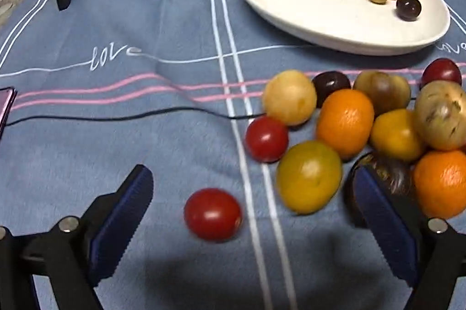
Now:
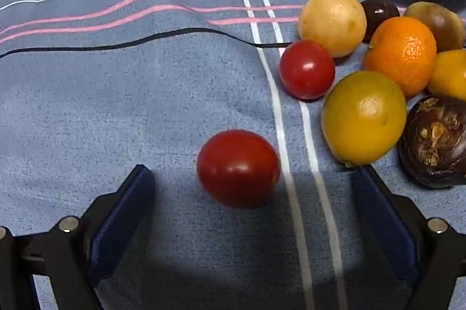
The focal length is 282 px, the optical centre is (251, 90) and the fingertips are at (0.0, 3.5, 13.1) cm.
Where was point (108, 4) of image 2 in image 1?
[112, 81]
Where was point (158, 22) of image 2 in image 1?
[153, 101]
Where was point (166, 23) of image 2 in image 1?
[160, 102]
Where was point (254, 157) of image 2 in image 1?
[222, 207]
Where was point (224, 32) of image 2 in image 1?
[205, 109]
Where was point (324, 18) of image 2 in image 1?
[279, 98]
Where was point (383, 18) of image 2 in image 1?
[333, 89]
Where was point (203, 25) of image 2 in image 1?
[188, 104]
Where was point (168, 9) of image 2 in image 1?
[160, 90]
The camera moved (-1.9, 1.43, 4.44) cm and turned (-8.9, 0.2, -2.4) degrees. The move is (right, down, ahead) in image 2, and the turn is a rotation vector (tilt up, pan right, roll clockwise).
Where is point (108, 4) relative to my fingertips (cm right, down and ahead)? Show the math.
Same point in image 1: (112, 81)
Lens distortion: too large to triangulate
Estimated depth ≈ 17.9 cm
Right of the camera ≈ -10.4 cm
Down from the camera ≈ -6.3 cm
Offset = (right, down, depth) − fingertips = (-10.4, -6.3, 17.9) − (0.0, 3.5, 13.1) = (-10.4, -9.8, 4.8) cm
Between the fingers? no
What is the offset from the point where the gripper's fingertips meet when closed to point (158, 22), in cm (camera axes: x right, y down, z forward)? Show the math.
Same point in image 1: (153, 101)
Lens distortion: too large to triangulate
Estimated depth ≈ 16.2 cm
Right of the camera ≈ -5.7 cm
Down from the camera ≈ -4.2 cm
Offset = (right, down, depth) − fingertips = (-5.7, -4.2, 16.2) − (0.0, 3.5, 13.1) = (-5.7, -7.7, 3.1) cm
Between the fingers? no
